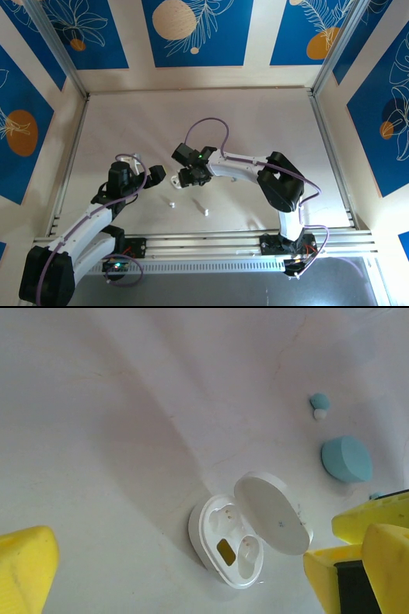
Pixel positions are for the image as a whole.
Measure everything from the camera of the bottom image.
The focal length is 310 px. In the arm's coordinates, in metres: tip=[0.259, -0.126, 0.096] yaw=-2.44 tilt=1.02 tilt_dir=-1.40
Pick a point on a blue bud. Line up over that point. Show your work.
Blue bud: pixel (319, 402)
Where the gripper would land: (103, 543)
Gap right in the image ≈ 0.203 m
Gap up in the image ≈ 0.133 m
Image right, in the arm's axes = (cos(yaw), sin(yaw)) = (cos(-2.44), sin(-2.44)) = (-0.764, -0.645)
Image up, in the arm's axes = (-sin(yaw), cos(yaw)) = (0.645, -0.764)
Move = gap right · image right + gap up · image up = 0.203 · (-0.764, -0.645) + 0.133 · (0.645, -0.764) = (-0.069, -0.233) m
New position = tip + move = (0.259, -0.126) + (-0.069, -0.233) = (0.190, -0.359) m
Length of the move = √((-0.069)² + (-0.233)²) = 0.243 m
Lined up to begin with (within 0.02 m)? 0.243 ≥ 0.02, so no
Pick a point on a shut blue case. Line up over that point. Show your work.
Shut blue case: pixel (345, 459)
Where the gripper would land: (103, 543)
Gap right in the image ≈ 0.211 m
Gap up in the image ≈ 0.073 m
Image right, in the arm's axes = (cos(yaw), sin(yaw)) = (cos(-2.44), sin(-2.44)) = (-0.764, -0.645)
Image up, in the arm's axes = (-sin(yaw), cos(yaw)) = (0.645, -0.764)
Move = gap right · image right + gap up · image up = 0.211 · (-0.764, -0.645) + 0.073 · (0.645, -0.764) = (-0.114, -0.192) m
New position = tip + move = (0.259, -0.126) + (-0.114, -0.192) = (0.145, -0.318) m
Length of the move = √((-0.114)² + (-0.192)²) = 0.223 m
Lined up to begin with (within 0.02 m)? 0.223 ≥ 0.02, so no
